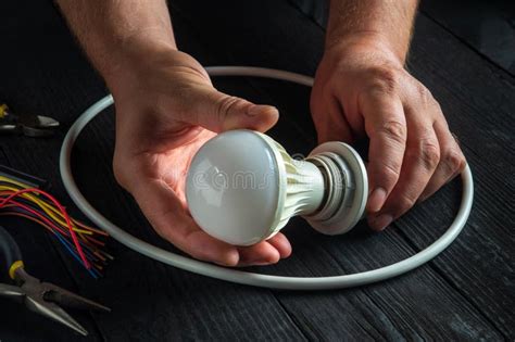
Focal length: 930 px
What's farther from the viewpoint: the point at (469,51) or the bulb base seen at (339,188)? the point at (469,51)
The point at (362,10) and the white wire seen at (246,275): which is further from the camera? the point at (362,10)
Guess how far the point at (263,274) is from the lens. 73.6 cm
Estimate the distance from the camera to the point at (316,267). 74.8 cm
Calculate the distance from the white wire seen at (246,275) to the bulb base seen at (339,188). 9.9 cm
